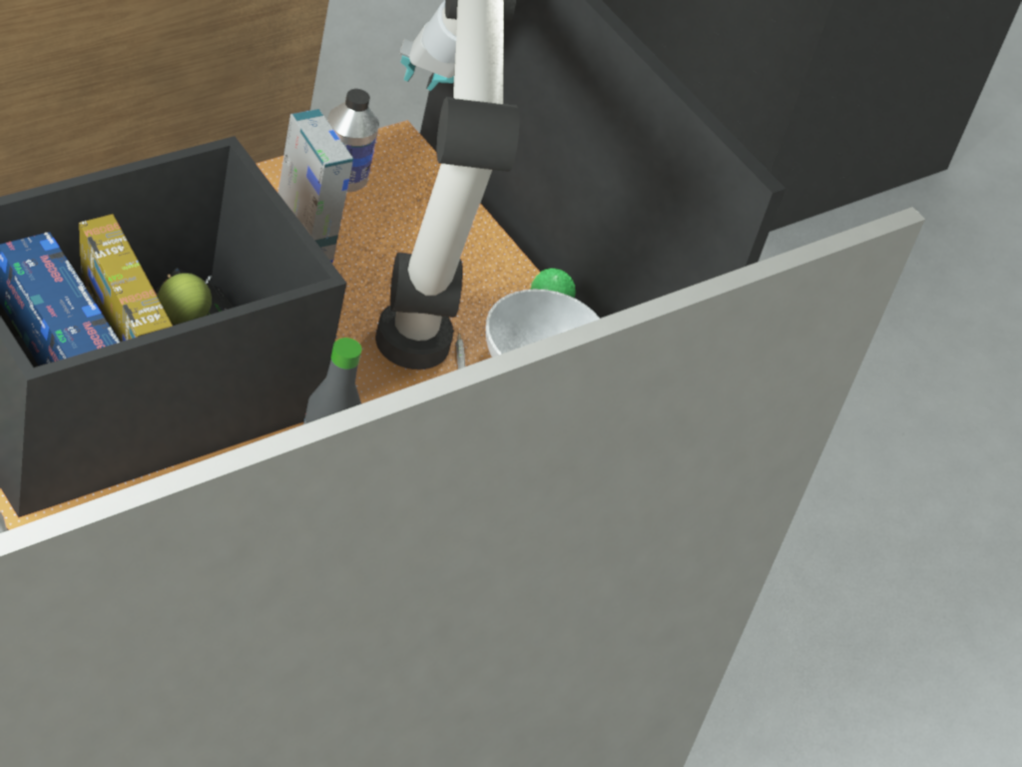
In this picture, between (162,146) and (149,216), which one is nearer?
(149,216)

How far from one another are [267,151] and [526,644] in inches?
43.93

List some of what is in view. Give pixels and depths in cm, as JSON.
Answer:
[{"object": "box", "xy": [49, 301], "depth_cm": 245.3}]

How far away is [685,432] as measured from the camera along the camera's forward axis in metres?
2.32

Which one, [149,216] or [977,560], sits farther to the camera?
[977,560]

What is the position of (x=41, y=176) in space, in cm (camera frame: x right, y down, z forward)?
(-63.4, -28.0, 306.9)

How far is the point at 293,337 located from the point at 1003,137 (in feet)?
8.36

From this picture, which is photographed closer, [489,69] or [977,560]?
[489,69]

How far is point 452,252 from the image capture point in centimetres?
257.9

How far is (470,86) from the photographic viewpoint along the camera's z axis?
245.2cm

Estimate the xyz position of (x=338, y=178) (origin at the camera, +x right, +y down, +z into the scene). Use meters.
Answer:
(-0.207, -0.246, 2.727)

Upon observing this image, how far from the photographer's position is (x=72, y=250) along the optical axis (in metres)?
2.59

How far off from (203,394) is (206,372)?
37 mm

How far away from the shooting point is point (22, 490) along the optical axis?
7.993 feet

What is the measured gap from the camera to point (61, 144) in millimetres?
3048

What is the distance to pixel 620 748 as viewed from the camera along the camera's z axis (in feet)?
9.26

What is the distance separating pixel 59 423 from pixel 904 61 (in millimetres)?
2239

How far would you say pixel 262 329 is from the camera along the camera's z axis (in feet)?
8.11
